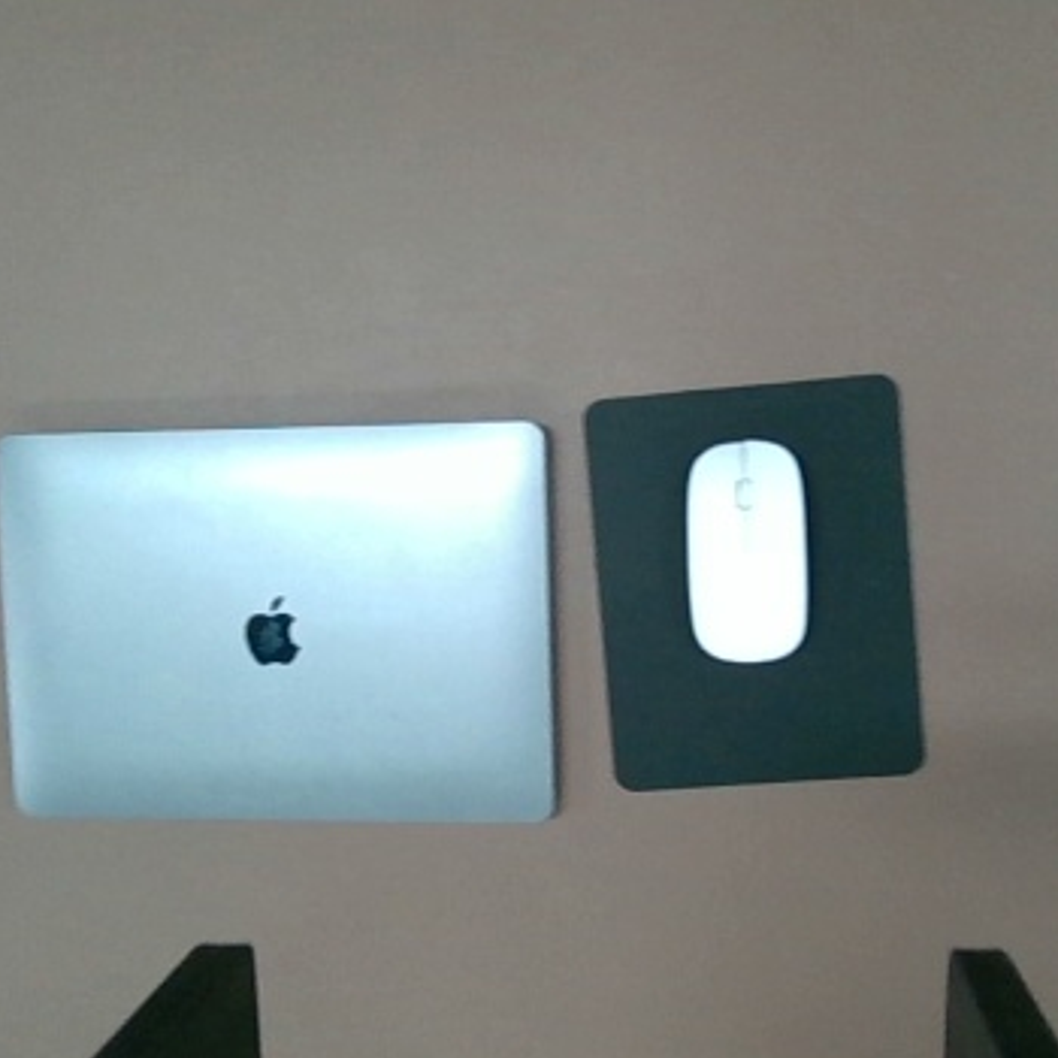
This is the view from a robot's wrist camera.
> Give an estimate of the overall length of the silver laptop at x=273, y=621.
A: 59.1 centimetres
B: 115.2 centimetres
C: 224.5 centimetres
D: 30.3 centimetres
D: 30.3 centimetres
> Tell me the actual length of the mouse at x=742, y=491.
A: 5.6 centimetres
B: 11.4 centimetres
B: 11.4 centimetres
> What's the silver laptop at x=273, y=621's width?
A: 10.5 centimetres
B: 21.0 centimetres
B: 21.0 centimetres
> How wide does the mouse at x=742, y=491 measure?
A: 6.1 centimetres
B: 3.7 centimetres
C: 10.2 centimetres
A: 6.1 centimetres
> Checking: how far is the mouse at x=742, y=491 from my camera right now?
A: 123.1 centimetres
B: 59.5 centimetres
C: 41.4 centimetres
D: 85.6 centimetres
B: 59.5 centimetres
